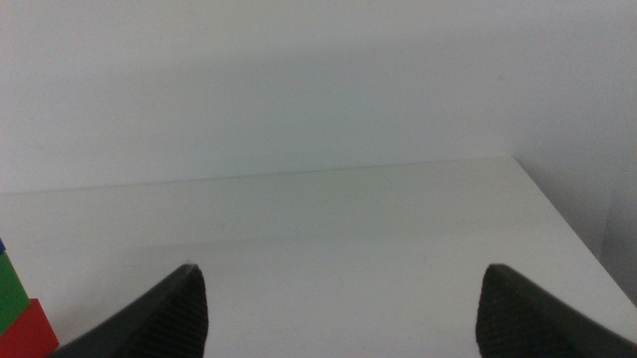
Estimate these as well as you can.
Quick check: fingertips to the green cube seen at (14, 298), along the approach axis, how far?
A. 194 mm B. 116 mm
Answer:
A. 194 mm
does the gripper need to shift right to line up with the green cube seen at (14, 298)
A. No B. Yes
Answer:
A. No
